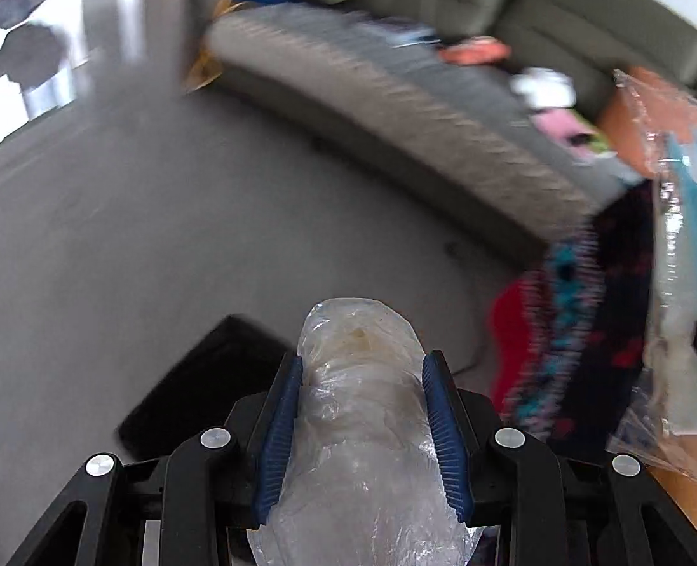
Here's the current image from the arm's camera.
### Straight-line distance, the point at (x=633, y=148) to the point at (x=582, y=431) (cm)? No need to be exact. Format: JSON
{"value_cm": 99}

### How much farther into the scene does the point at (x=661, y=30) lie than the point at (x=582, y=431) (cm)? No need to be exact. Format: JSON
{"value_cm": 46}

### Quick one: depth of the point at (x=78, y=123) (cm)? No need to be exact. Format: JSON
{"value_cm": 133}

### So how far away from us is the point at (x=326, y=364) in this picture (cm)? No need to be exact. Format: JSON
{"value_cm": 11}

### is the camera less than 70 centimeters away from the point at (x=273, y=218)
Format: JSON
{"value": false}

